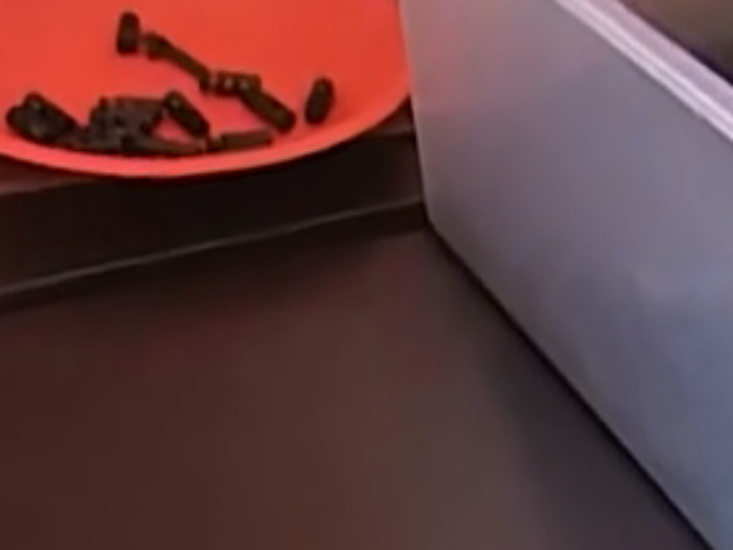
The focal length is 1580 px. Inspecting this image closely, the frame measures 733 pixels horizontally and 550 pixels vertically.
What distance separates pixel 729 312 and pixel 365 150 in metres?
0.213

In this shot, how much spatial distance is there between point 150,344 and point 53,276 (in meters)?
0.039

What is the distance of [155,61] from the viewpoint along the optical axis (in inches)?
25.28

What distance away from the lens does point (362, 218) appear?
56.7cm

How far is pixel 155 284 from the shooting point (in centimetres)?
53.2

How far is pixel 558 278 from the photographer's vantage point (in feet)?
1.548

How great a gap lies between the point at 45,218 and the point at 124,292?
0.050 meters

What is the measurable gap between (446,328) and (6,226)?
159 millimetres

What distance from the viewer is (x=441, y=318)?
54.0 cm

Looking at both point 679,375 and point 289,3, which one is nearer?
point 679,375

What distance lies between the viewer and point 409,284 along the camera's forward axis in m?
0.545

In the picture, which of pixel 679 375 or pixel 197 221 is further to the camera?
pixel 197 221

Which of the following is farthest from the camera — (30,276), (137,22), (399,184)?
(137,22)

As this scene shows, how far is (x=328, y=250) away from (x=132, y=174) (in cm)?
7.3

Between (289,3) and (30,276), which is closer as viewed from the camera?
(30,276)

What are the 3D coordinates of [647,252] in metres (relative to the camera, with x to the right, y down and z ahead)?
(0.073, -0.006, 0.413)

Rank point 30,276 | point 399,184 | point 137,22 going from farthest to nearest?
1. point 137,22
2. point 399,184
3. point 30,276

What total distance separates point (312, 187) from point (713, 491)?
20.1cm

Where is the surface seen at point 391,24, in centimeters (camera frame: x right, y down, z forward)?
(1.0, -9.9, 62.4)

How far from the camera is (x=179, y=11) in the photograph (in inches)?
25.33

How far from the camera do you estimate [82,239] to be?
0.541 m

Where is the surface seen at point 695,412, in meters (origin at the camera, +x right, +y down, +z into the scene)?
(0.086, 0.036, 0.415)

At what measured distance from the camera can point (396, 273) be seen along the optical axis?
0.548 m
